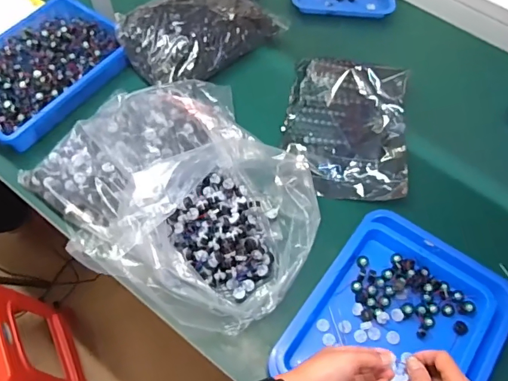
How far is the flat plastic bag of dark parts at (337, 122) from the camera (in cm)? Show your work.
Opposite edges: (344, 60), (344, 199)
True size: about 29.1 cm
Size in pixels = 199 - 60 = 139 px
Focal length: about 440 px
Distance from the camera = focal length * true size / size in pixels = 440 * 29.1 / 139 = 92.1 cm
